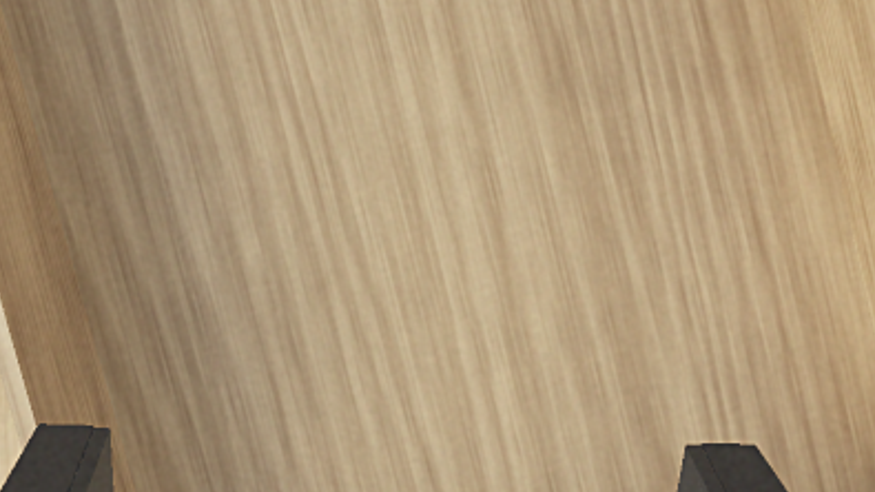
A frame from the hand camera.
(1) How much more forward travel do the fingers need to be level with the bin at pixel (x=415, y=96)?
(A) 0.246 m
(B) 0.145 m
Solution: B
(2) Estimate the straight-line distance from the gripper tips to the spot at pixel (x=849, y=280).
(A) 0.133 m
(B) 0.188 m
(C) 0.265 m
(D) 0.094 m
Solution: B
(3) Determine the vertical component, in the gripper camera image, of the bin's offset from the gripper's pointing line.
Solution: 0.012 m up
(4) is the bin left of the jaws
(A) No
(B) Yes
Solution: A
